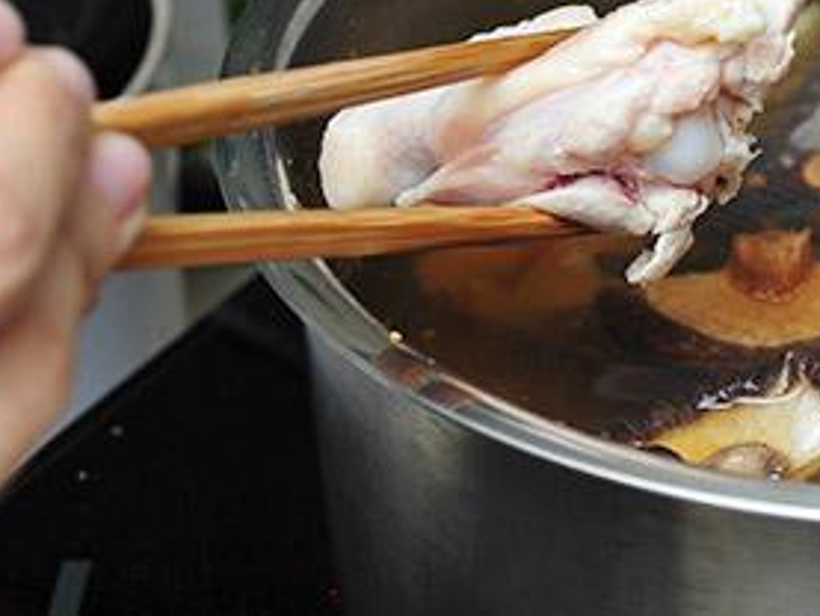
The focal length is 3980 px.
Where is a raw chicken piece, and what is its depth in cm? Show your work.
Pixel: (593, 114)
Endpoints: (327, 196), (788, 54)
Apparent size = √((788 − 327)² + (196 − 54)²) = 482 px
Actual size ≈ 7.8 cm
Depth = focal length × actual size ÷ apparent size = 3980 × 7.8 ÷ 482 = 64.4 cm
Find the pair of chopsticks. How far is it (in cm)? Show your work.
Pixel: (321, 102)
Endpoints: (96, 125), (569, 31)
Apparent size = √((569 − 96)² + (125 − 31)²) = 482 px
Actual size ≈ 7.2 cm
Depth = focal length × actual size ÷ apparent size = 3980 × 7.2 ÷ 482 = 59.5 cm
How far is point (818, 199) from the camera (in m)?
0.741
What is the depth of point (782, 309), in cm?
70.6
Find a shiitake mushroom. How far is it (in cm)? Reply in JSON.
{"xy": [782, 303], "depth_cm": 70.8}
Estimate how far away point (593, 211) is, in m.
0.643
